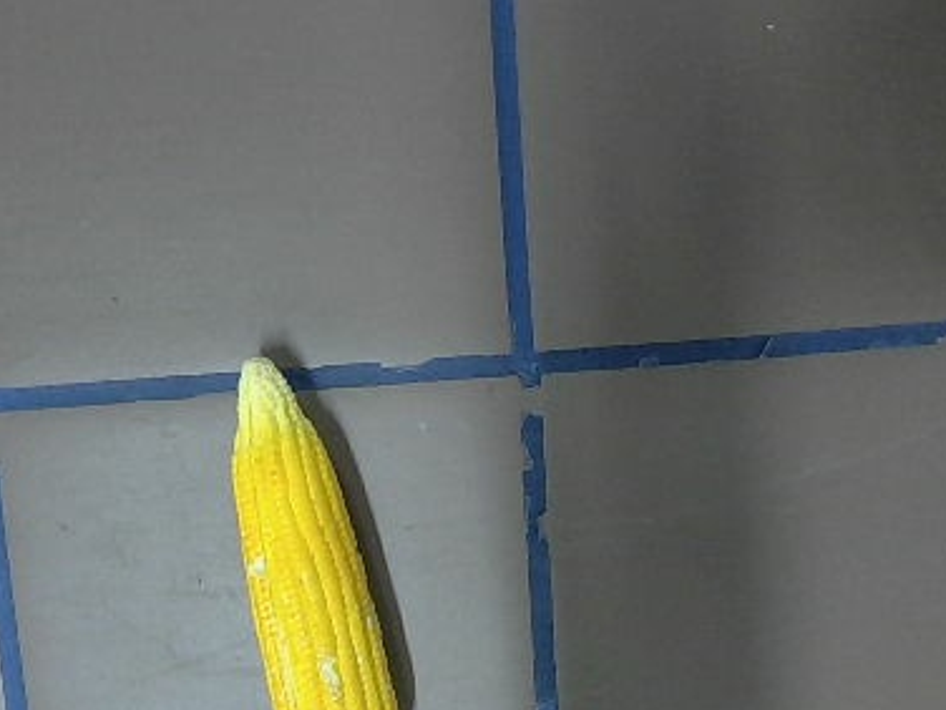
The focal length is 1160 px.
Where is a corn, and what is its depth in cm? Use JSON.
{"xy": [318, 628], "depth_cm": 49.5}
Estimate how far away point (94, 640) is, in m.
0.525
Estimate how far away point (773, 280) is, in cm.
49.7
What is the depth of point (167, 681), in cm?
52.9
